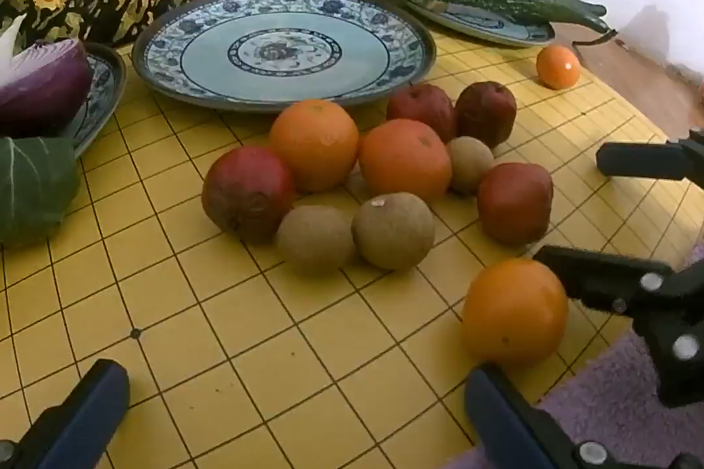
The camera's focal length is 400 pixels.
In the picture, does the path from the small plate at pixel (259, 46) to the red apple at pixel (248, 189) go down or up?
Down

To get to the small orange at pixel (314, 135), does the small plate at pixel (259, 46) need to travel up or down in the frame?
Down

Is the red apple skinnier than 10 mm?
No

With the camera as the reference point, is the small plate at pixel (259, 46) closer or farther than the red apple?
Farther

